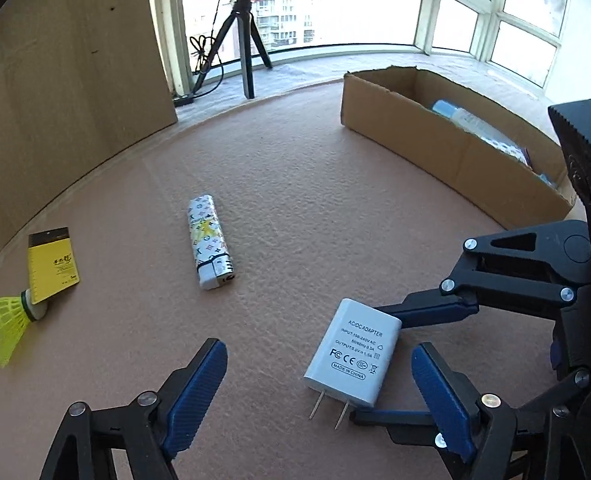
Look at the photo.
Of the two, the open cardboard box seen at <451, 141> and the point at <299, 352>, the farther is the open cardboard box seen at <451, 141>.
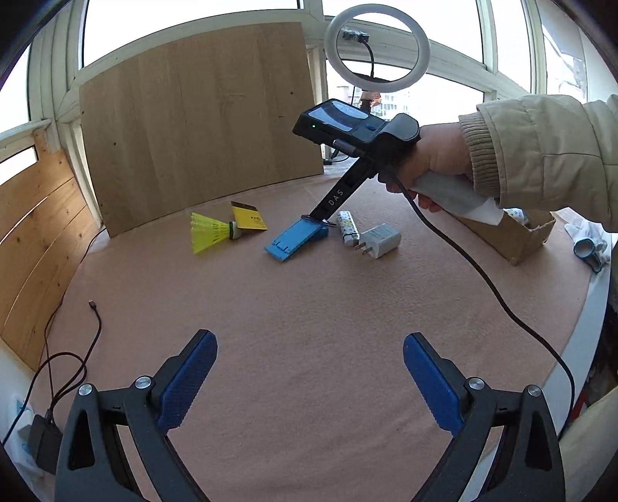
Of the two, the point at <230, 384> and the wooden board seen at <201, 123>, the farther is the wooden board seen at <201, 123>.
